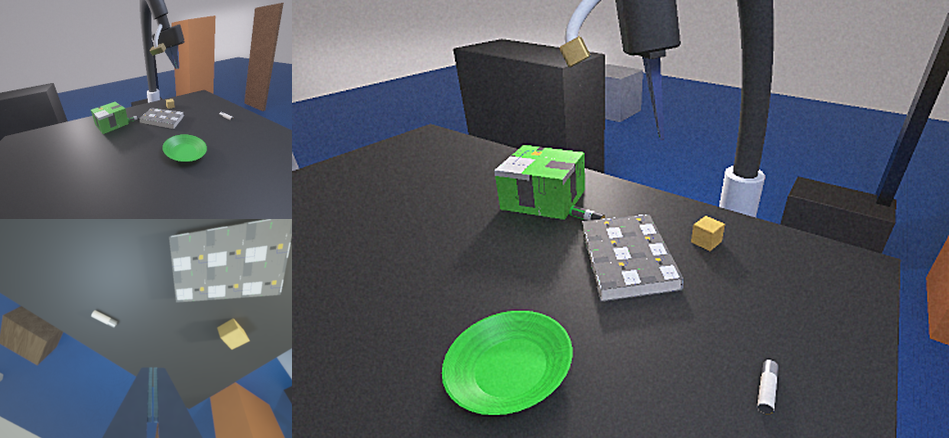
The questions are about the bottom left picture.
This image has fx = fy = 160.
Q: Shift the hand to face the book at column 231, row 260: how much over and up or down in cm? No need to be exact. Format: JSON Use signs: + is right and down.
A: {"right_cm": 14, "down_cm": -7}
Q: In a straight line, how far is the battery at column 104, row 318 from the fingertips in cm? No need to be exact. Format: JSON
A: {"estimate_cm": 32}
Q: Is the cube at column 232, row 334 still farther away than 30 cm along the line the tool tip is pointing? Format: JSON
A: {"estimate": false}
Q: How far forward of the tool tip is the book at column 231, row 260, along the tool axis in cm? No need to be exact. Format: JSON
A: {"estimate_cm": 20}
Q: Is the cube at column 232, row 334 sitting left or right of the fingertips? Format: JSON
A: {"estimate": "right"}
